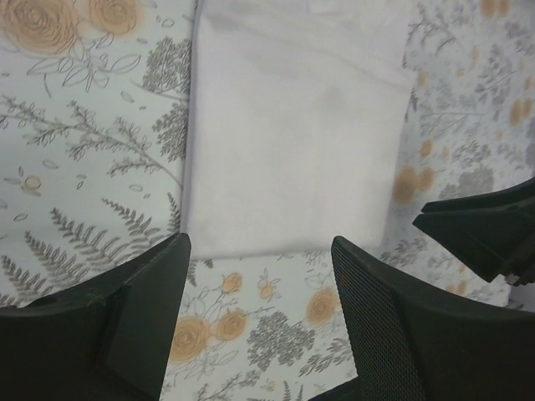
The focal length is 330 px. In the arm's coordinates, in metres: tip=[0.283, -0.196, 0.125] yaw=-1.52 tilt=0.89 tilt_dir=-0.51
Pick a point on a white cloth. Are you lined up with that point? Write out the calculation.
White cloth: at (298, 112)
Going straight down, the gripper lands at: (176, 207)
Error right in the picture ≈ 0.109 m
Error up in the picture ≈ 0.074 m
Picture right, in the arm's axes = (cos(yaw), sin(yaw)) = (cos(-1.52), sin(-1.52)) = (0.051, -0.999)
Picture up, in the arm's axes = (-sin(yaw), cos(yaw)) = (0.999, 0.051)
Move = error right · picture right + error up · picture up = 0.109 · (0.051, -0.999) + 0.074 · (0.999, 0.051) = (0.079, -0.105) m
Goal = tip + move = (0.283, -0.196) + (0.079, -0.105) = (0.362, -0.301) m
Length of the move = √(0.079² + (-0.105)²) = 0.131 m
Lined up (within 0.02 m)? 0.131 ≥ 0.02, so no
